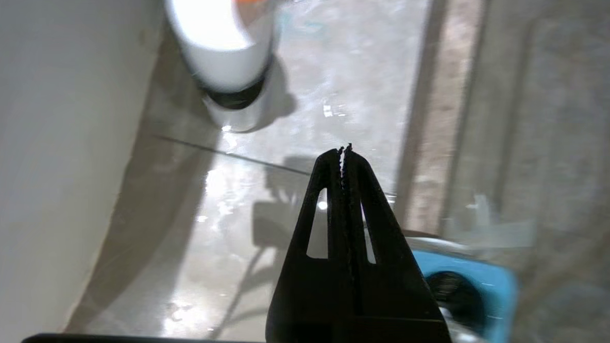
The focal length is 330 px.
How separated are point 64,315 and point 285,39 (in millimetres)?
381

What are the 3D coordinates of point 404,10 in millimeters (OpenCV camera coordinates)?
(125, -203, 420)

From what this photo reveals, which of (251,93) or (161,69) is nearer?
(251,93)

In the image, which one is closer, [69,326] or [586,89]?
[69,326]

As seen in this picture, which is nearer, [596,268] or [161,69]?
[161,69]

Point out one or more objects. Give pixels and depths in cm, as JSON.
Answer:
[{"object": "white bottle", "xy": [223, 53], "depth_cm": 16.3}, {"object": "blue holder", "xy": [486, 289], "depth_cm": 24.2}]

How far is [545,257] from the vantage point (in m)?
0.432

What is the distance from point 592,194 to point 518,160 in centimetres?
12.9

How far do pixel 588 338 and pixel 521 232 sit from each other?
191mm

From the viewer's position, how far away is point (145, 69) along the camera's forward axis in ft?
1.165

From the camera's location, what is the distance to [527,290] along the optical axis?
1.411 ft

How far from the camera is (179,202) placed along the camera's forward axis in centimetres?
36.7

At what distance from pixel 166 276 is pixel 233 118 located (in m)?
0.196

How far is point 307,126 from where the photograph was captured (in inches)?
15.53

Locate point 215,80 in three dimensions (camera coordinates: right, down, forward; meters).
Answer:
(-0.053, -0.054, 0.196)

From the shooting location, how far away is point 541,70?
0.421 meters

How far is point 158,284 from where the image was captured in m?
0.362

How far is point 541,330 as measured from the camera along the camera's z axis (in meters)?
0.436
